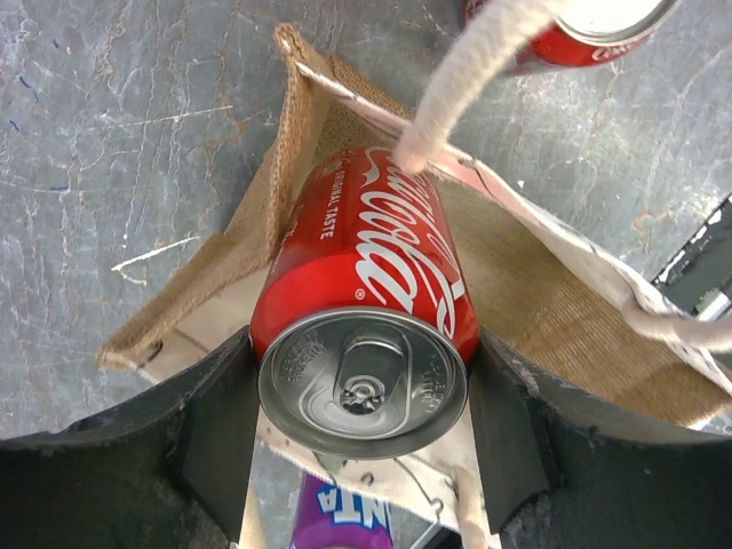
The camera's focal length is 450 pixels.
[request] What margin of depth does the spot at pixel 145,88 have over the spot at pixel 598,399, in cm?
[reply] Roughly 18.1 cm.
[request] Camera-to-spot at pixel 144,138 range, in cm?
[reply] 27.8 cm from the camera.
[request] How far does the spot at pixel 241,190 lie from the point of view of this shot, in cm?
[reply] Around 29.1 cm.
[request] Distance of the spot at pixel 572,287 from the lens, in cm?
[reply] 27.5 cm, roughly.
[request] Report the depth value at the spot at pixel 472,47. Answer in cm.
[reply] Close to 8.2 cm.
